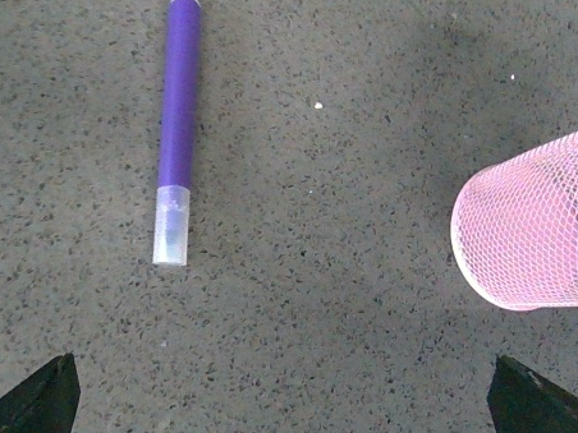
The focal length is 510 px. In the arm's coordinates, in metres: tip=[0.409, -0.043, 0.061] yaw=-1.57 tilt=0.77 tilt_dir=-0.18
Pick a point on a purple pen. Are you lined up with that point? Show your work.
Purple pen: at (186, 12)
Spot straight below the gripper: (196, 382)
Offset right in the picture ≈ -0.015 m
Offset up in the picture ≈ 0.167 m
Picture right, in the arm's axes = (cos(yaw), sin(yaw)) = (cos(-1.57), sin(-1.57)) = (0.001, -1.000)
Picture up, in the arm's axes = (-sin(yaw), cos(yaw)) = (1.000, 0.001)
Move = offset right · picture right + offset up · picture up = -0.015 · (0.001, -1.000) + 0.167 · (1.000, 0.001) = (0.167, 0.015) m
Target = tip + move = (0.409, -0.043) + (0.167, 0.015) = (0.576, -0.028) m
Distance to move = √(0.167² + 0.015²) = 0.168 m
Lined up (within 0.02 m)? 0.168 ≥ 0.02, so no
